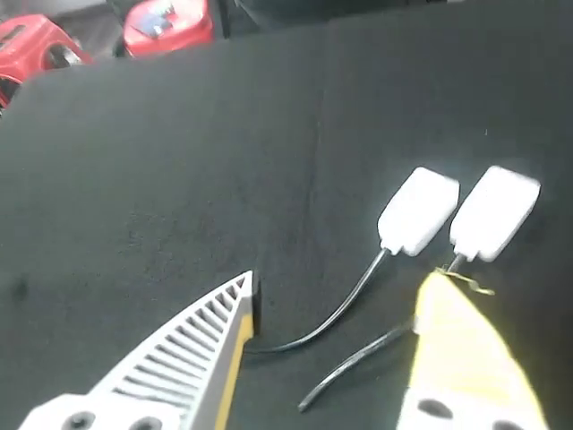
Question: For this image, determine the depth of the spot at <200, 340>. A rough figure will do.
Answer: Approx. 10cm.

Question: For this image, determine the depth of the spot at <69, 98>. A rough figure will do.
Answer: Approx. 62cm.

Question: For this image, determine the depth of the spot at <289, 383>. A rough figure will do.
Answer: Approx. 25cm.

Question: For this image, determine the depth of the spot at <450, 146>. A rough figure will do.
Answer: Approx. 31cm.

Question: For this image, determine the depth of the spot at <215, 355>. A rough figure will do.
Answer: Approx. 9cm.

Question: For this image, determine the depth of the spot at <476, 117>. A rough figure will do.
Answer: Approx. 32cm.

Question: Find out if the spot at <282, 225> is farther than 60cm from the camera
(yes/no)
Answer: No.

